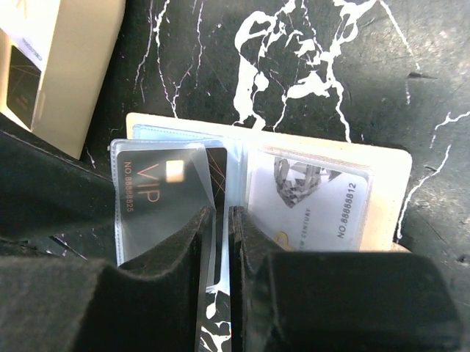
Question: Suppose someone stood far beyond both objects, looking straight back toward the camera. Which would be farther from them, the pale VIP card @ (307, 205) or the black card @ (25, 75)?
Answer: the pale VIP card

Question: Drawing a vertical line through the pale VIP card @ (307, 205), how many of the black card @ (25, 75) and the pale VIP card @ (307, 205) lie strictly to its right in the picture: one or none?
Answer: none

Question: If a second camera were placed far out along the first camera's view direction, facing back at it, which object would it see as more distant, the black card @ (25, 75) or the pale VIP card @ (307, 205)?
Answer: the pale VIP card

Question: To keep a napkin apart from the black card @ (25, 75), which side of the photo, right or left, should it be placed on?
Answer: right

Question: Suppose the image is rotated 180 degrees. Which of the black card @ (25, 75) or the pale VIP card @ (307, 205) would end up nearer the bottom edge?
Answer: the black card

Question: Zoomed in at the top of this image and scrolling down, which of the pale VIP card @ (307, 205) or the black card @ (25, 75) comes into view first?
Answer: the black card

